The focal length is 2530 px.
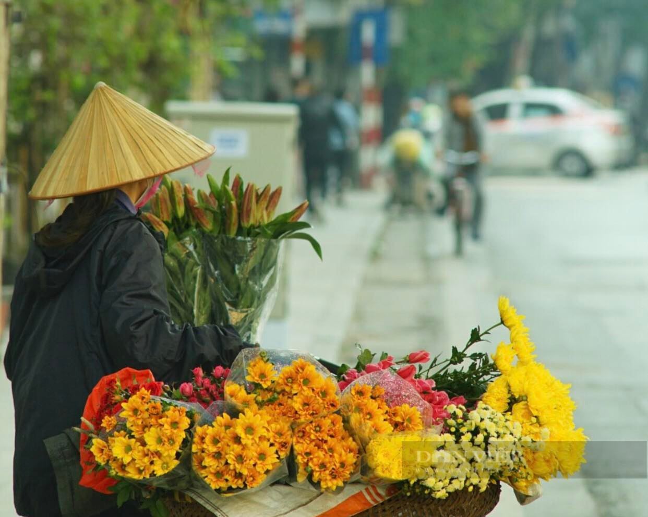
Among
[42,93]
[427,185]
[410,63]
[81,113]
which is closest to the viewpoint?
[81,113]

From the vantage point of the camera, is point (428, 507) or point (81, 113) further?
point (81, 113)

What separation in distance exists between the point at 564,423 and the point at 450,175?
21.7 meters

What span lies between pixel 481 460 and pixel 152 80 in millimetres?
16931

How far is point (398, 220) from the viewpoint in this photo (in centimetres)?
3556

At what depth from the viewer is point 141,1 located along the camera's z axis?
71.5 feet

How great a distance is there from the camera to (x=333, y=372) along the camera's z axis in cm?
604

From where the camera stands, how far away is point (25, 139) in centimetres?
1972

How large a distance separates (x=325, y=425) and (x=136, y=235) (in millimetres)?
960

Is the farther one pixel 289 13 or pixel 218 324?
pixel 289 13

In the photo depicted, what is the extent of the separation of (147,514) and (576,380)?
9168 mm

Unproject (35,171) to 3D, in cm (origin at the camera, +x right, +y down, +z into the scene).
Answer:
(-224, -67, 1961)

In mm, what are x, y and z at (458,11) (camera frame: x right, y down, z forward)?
(3261, -5967, 61219)

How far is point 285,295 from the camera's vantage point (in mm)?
15133

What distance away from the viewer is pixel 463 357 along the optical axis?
18.8 ft

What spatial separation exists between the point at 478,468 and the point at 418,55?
54.2 metres

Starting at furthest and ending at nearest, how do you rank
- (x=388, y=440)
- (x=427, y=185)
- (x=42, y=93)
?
(x=427, y=185) → (x=42, y=93) → (x=388, y=440)

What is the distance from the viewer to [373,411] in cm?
513

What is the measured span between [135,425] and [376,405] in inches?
19.5

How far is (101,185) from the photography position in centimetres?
592

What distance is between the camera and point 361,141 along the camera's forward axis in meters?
43.5

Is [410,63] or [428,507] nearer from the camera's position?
[428,507]

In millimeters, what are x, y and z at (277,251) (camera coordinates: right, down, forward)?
(-132, -21, 7160)
